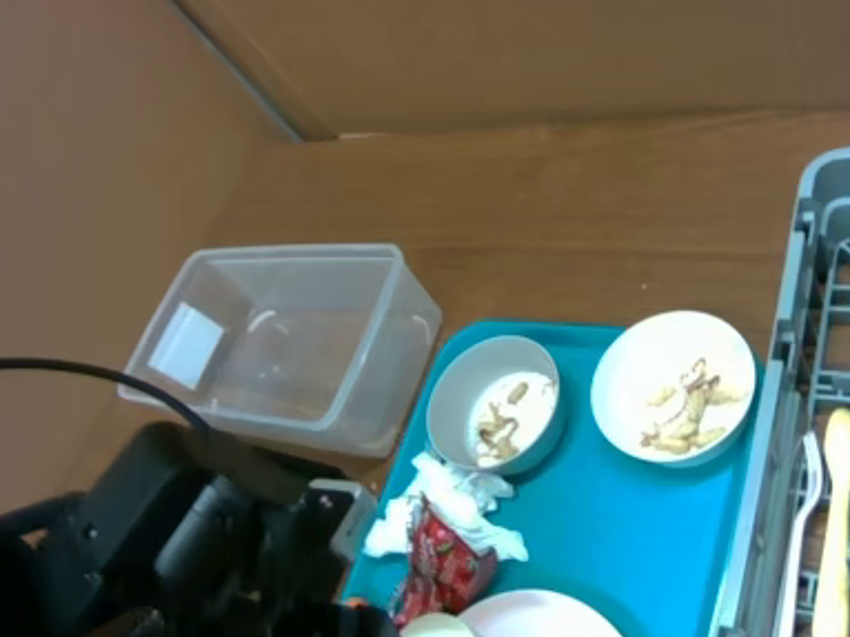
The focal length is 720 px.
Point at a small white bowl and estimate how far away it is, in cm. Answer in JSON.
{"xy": [680, 336], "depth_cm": 55.4}
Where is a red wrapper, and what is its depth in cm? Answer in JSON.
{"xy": [453, 573], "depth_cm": 52.3}
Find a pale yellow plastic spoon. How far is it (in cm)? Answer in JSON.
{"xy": [846, 440], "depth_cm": 45.4}
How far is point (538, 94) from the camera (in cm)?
75.7
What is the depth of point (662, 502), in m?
0.528
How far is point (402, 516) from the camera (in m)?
0.589
